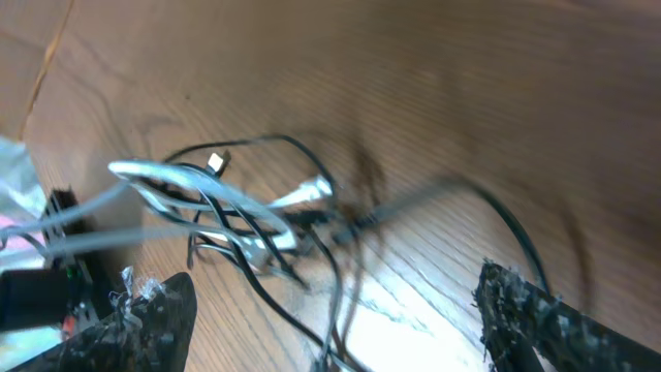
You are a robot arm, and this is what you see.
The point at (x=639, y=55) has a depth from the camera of 0.149 metres.
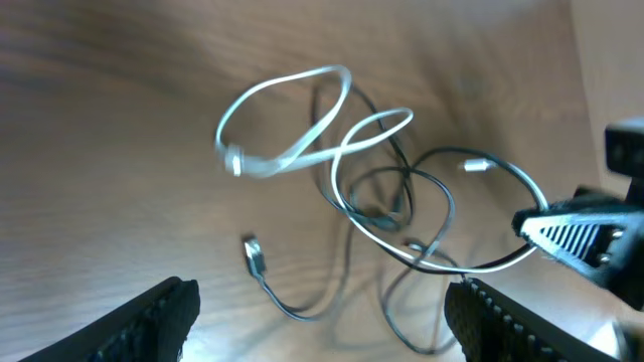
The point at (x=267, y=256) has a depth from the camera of 0.278 metres.
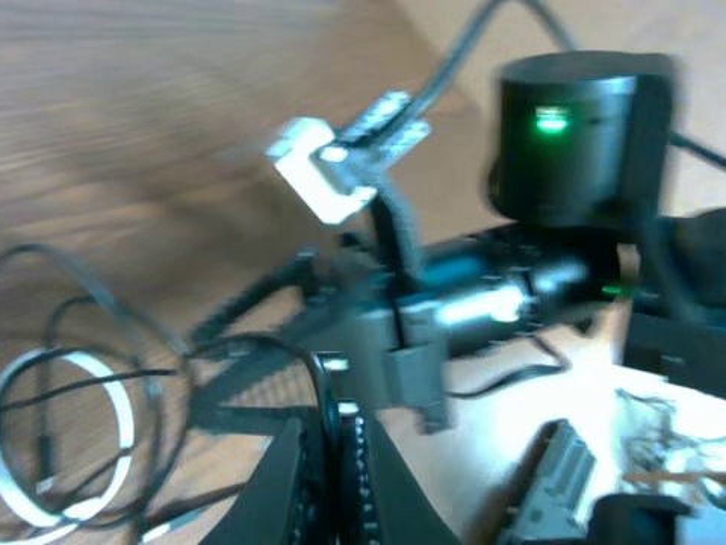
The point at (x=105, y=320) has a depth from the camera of 0.336 metres.
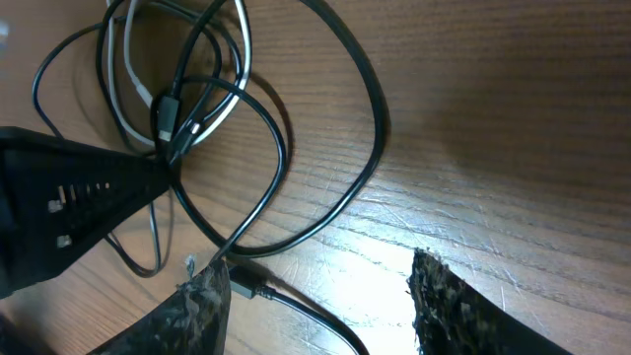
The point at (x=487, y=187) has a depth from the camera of 0.131 metres.
